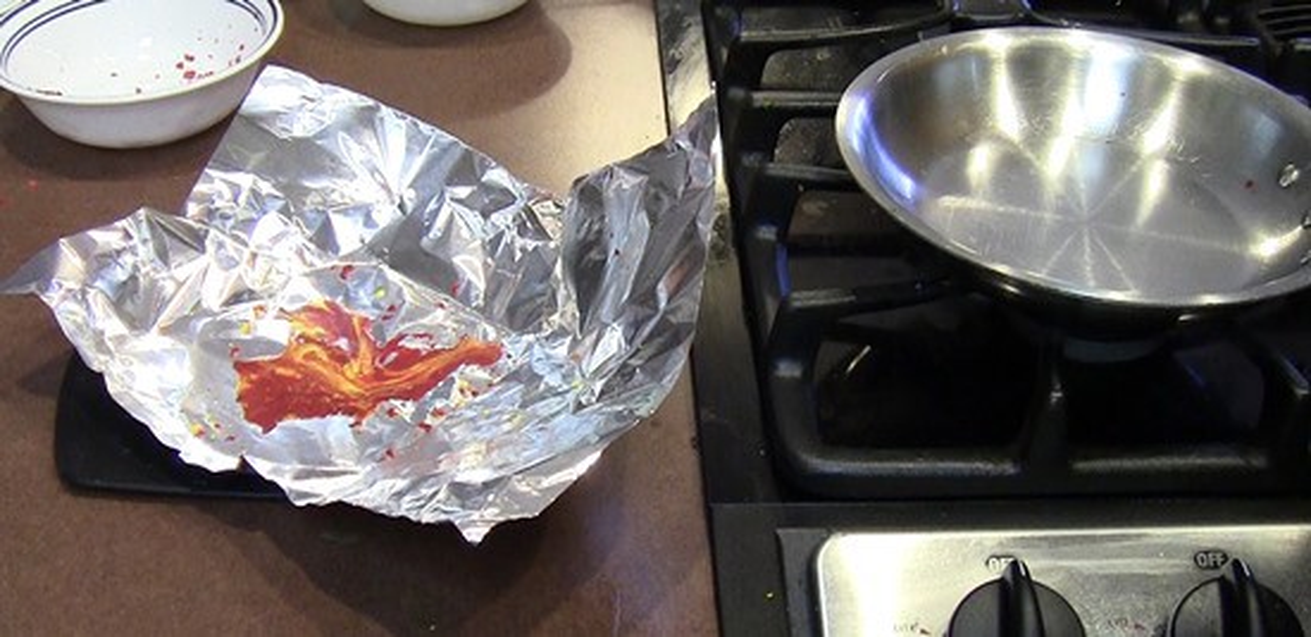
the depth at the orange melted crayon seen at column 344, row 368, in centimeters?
89.1 centimeters.
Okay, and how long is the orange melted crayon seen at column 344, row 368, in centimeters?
12.5 centimeters.
